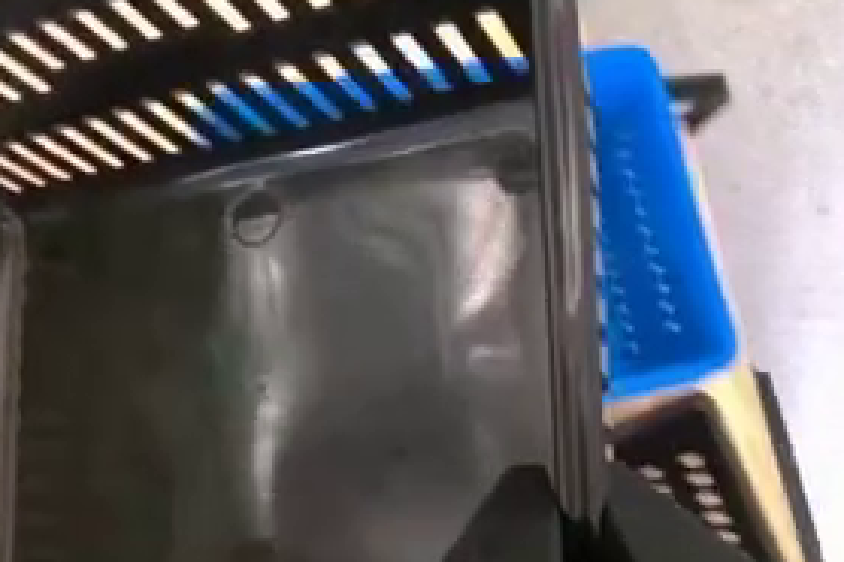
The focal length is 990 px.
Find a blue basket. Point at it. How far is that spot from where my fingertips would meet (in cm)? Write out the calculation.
Where the fingertips would meet: pixel (555, 524), depth ≈ 10.9 cm
Blue basket: pixel (670, 318), depth ≈ 33.0 cm
Ahead = object depth - fingertip depth = 33.0 - 10.9 = 22.1 cm
Right of the fingertips ≈ 6.0 cm
Down from the fingertips ≈ -3.2 cm
Distance = sqrt(ahead^2 + right^2 + down^2) = sqrt(22.1^2 + 6.0^2 + (-3.2)^2) = 23.1 cm
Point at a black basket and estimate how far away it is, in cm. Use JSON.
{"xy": [143, 315], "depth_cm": 20.8}
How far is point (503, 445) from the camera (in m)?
0.17
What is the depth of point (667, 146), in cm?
32.8
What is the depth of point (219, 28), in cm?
17.4
